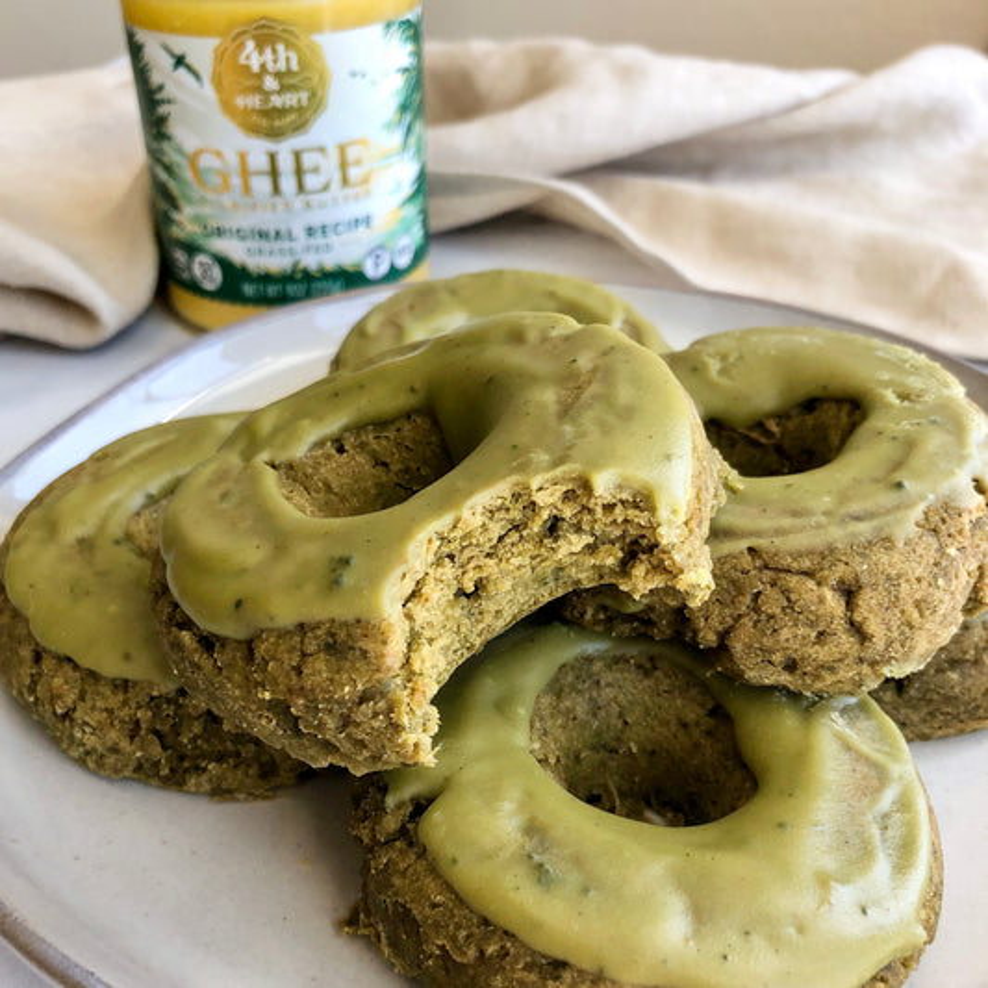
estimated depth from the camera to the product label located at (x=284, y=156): 34.1 cm
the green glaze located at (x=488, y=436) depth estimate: 24.6 cm
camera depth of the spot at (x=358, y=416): 26.3 cm
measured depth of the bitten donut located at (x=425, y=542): 23.4 cm
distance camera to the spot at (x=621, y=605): 25.4 cm
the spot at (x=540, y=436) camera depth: 24.1 cm
